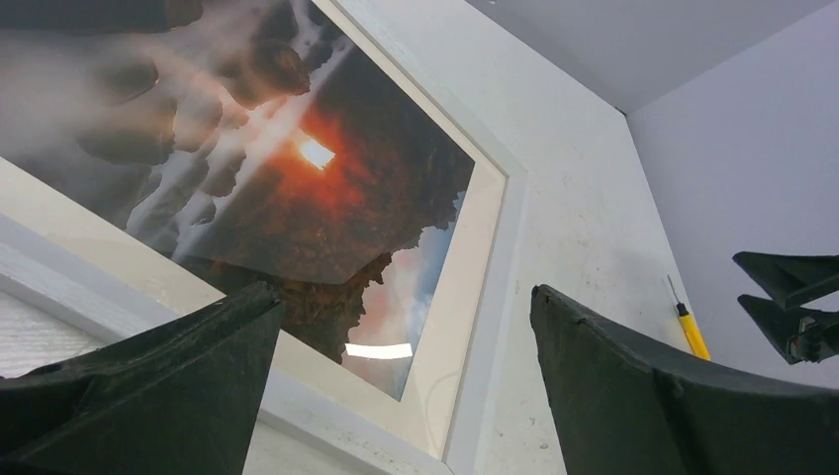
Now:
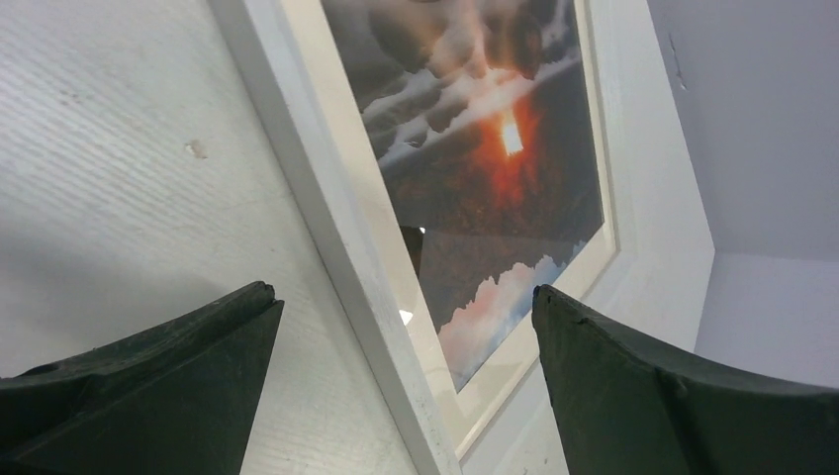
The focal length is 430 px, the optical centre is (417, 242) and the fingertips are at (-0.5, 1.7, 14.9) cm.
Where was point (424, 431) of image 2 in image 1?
[367, 459]
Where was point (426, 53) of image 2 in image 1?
[168, 138]
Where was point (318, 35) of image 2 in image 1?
[26, 191]
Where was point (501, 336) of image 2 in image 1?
[418, 324]
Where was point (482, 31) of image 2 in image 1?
[221, 83]
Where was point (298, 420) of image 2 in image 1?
out of view
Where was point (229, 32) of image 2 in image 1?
out of view
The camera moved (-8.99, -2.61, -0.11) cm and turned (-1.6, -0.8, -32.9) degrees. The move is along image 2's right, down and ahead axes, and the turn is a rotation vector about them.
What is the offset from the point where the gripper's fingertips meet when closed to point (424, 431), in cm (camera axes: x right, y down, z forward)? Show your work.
Same point in image 1: (367, 459)
Lens distortion: small
Without the rotation = (367, 459) rotated by (1.6, 0.8, 32.9) degrees = (269, 385)
Parallax in x = 269 − 424 = -155 px
Pixels from centre = 269 − 417 = -148 px
Depth = (focal length × move right − pixels from centre × move ahead) / parallax = (430 × (-8.99) − (-148) × (-0.11)) / (-155) = (-3865.7 − 16.28) / (-155) = -3881.98 / (-155) = 25.0 cm
Right of the camera = (x − centre x) × depth / focal length = (424 − 417) × 25.0 / 430 = 0.4 cm
Down from the camera = (y − centre y) × depth / focal length = (431 − 242) × 25.0 / 430 = 11.0 cm
Offset = (right, down, depth) − fingertips = (0.4, 11.0, 25.0) − (-0.5, 1.7, 14.9) = (0.9, 9.3, 10.1) cm
If I closed now, would that point be between the fingertips? no
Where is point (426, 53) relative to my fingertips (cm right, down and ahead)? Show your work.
Same point in image 1: (168, 138)
Lens distortion: small
Without the rotation = (168, 138) rotated by (1.6, 0.8, 32.9) degrees = (273, 9)
Parallax in x = 273 − 426 = -153 px
Pixels from centre = 273 − 417 = -144 px
Depth = (focal length × move right − pixels from centre × move ahead) / parallax = (430 × (-8.99) − (-144) × (-0.11)) / (-153) = (-3865.7 − 15.84) / (-153) = -3881.54 / (-153) = 25.4 cm
Right of the camera = (x − centre x) × depth / focal length = (426 − 417) × 25.4 / 430 = 0.5 cm
Down from the camera = (y − centre y) × depth / focal length = (53 − 242) × 25.4 / 430 = -11.2 cm
Offset = (right, down, depth) − fingertips = (0.5, -11.2, 25.4) − (-0.5, 1.7, 14.9) = (1.0, -12.9, 10.5) cm
If I closed now, would that point be between the fingertips? no
